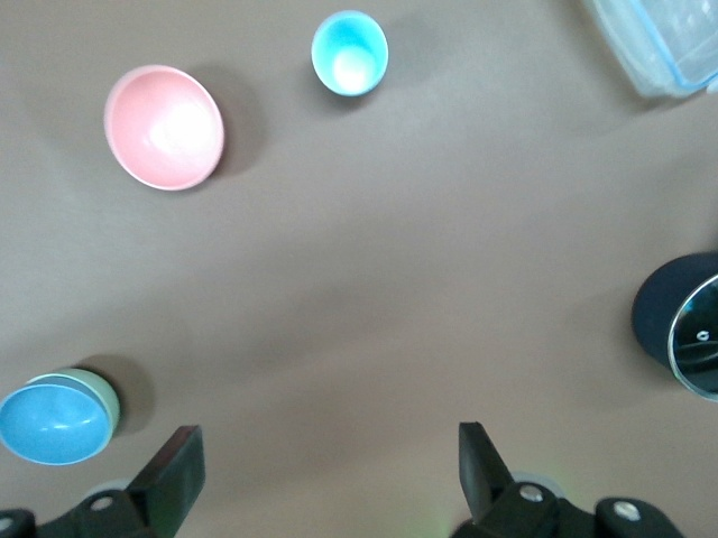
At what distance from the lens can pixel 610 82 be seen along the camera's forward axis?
49.8cm

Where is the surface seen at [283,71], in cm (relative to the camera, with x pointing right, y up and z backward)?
(-9.3, 23.7, -51.3)

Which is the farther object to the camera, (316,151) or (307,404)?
(307,404)

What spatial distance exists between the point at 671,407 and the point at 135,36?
2.792ft

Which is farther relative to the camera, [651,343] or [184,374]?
[184,374]

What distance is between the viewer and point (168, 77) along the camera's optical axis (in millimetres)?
491

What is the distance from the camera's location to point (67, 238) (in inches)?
22.88

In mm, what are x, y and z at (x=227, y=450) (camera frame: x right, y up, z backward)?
(-205, -274, -658)

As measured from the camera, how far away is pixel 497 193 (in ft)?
1.763

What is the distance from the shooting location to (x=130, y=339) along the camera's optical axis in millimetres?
617

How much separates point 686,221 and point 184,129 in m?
0.629

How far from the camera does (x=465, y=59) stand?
49.9 centimetres

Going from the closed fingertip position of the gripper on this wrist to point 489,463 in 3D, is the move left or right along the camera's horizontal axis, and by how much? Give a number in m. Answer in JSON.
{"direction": "right", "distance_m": 0.046}

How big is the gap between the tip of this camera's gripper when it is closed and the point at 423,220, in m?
0.416

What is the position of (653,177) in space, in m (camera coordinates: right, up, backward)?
(0.355, 0.113, -0.523)

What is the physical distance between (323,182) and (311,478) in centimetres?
44.7

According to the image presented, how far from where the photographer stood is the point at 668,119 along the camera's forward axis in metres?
0.505

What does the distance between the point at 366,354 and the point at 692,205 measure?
453mm

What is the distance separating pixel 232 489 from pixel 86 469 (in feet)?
0.775

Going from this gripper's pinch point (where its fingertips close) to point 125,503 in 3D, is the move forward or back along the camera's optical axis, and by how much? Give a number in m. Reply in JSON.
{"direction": "back", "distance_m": 0.060}

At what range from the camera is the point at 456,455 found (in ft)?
2.097

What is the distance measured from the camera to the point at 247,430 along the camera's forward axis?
2.123 feet

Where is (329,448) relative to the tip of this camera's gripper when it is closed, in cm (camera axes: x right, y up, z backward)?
(-3.8, -20.7, -48.4)

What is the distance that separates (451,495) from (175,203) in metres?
0.583

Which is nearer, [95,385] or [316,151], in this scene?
[316,151]
